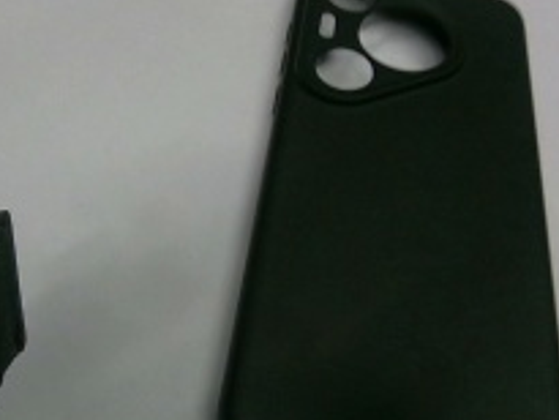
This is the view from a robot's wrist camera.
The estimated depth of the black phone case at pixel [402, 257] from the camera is 150 millimetres.
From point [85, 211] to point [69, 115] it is 34 millimetres.
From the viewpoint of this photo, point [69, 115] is 174 millimetres away.
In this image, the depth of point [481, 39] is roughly 195 millimetres.
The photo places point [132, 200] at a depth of 161 millimetres.
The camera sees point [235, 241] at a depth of 158 millimetres.
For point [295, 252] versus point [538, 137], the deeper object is point [538, 137].
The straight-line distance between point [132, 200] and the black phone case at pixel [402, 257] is 74 millimetres.
